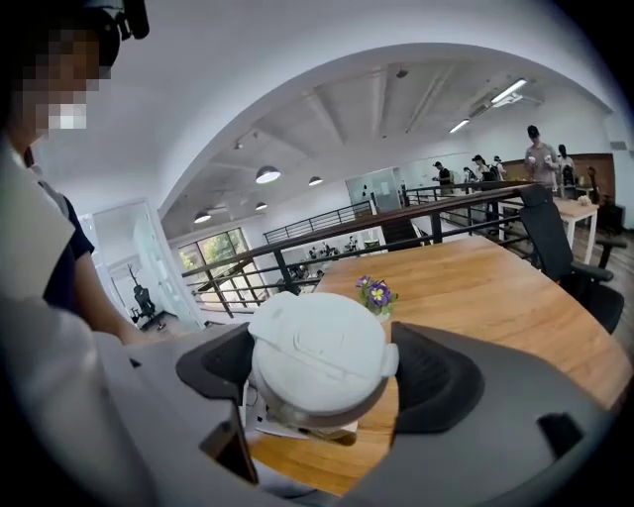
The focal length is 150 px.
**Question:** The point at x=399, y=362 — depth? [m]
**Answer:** About 0.069m

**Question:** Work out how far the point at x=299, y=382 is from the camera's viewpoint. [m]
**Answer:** About 0.061m

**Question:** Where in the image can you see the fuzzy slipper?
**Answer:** Not visible

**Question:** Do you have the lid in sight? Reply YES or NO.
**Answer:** YES

